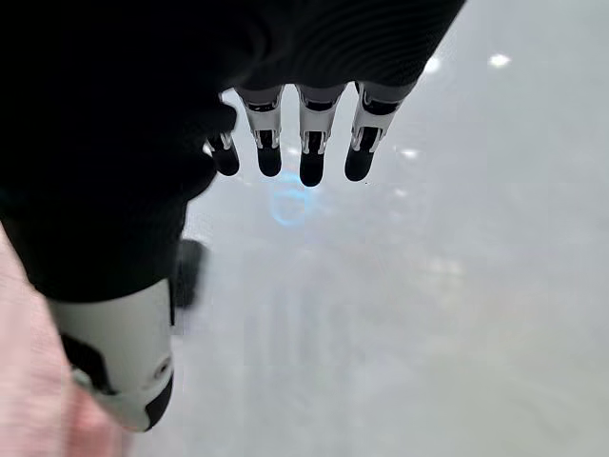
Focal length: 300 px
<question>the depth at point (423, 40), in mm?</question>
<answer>It's 72 mm away.</answer>
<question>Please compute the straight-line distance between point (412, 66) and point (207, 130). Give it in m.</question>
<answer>About 0.059 m.</answer>
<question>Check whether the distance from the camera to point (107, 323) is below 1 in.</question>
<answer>no</answer>
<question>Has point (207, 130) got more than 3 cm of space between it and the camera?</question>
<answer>yes</answer>
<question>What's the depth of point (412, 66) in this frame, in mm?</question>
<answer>About 81 mm.</answer>
